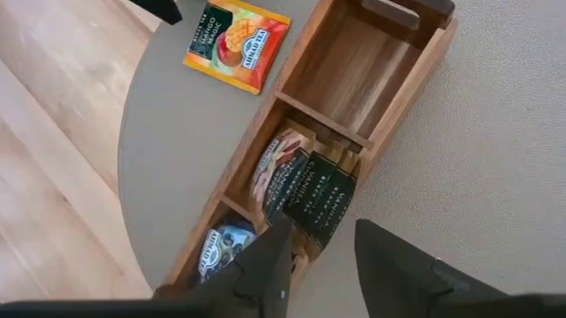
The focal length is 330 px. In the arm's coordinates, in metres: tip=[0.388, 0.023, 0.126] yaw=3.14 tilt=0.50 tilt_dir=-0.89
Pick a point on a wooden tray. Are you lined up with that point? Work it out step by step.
Wooden tray: pixel (374, 40)
Spot straight below the gripper: (370, 208)
Offset right in the picture ≈ 0.005 m
Offset up in the picture ≈ 0.117 m
Picture right, in the arm's axes = (cos(yaw), sin(yaw)) = (cos(3.14), sin(3.14)) = (-1.000, 0.002)
Picture up, in the arm's axes = (-sin(yaw), cos(yaw)) = (-0.002, -1.000)
Move = offset right × picture right + offset up × picture up = 0.005 × (-1.000, 0.002) + 0.117 × (-0.002, -1.000) = (-0.005, -0.117) m
Goal = tip + move = (0.388, 0.023) + (-0.005, -0.117) = (0.383, -0.094) m
Distance to move = √((-0.005)² + (-0.117)²) = 0.117 m
Lined up (within 0.02 m)? 0.117 ≥ 0.02, so no
